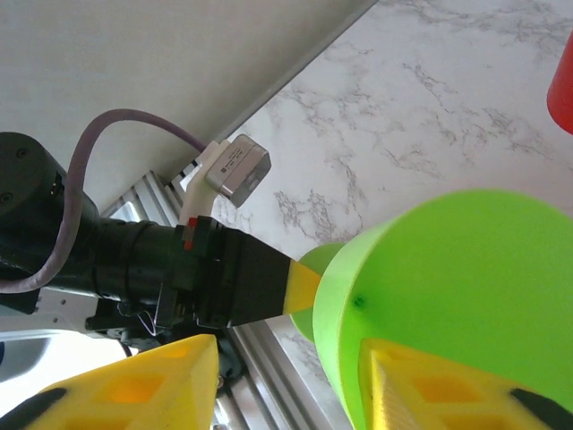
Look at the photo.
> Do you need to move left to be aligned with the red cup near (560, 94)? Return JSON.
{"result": false}
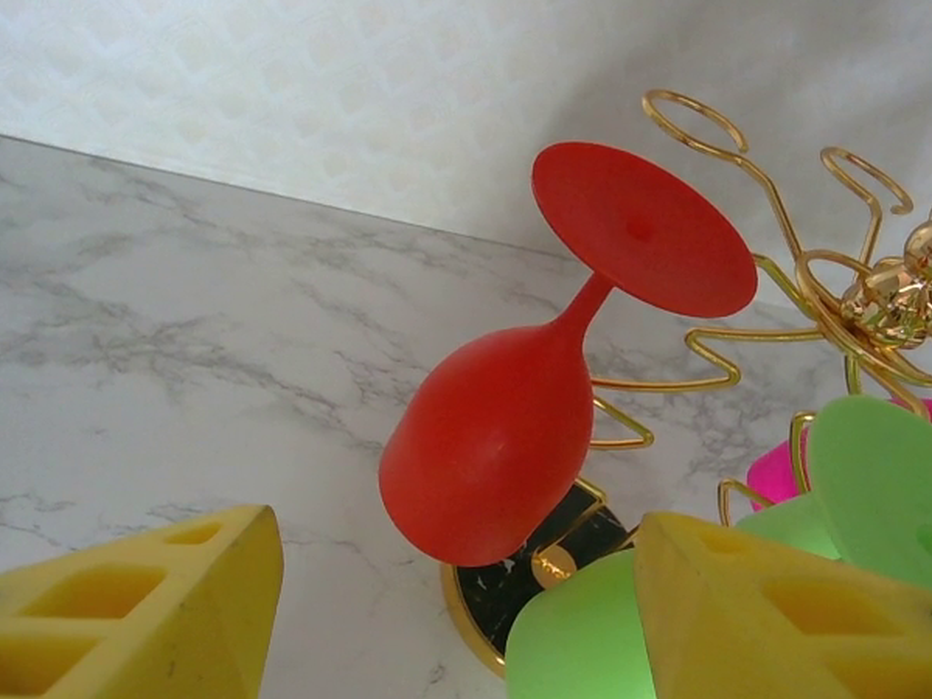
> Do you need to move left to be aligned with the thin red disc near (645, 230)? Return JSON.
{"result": false}
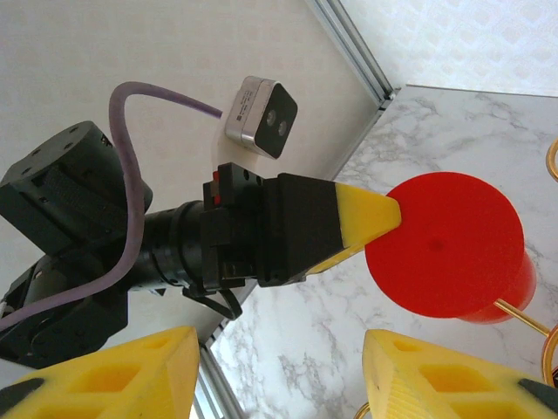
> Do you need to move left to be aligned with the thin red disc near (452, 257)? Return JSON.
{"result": false}
